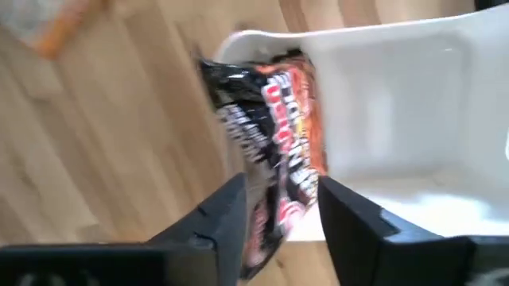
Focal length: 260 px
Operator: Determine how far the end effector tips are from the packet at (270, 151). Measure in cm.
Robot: 2.7 cm
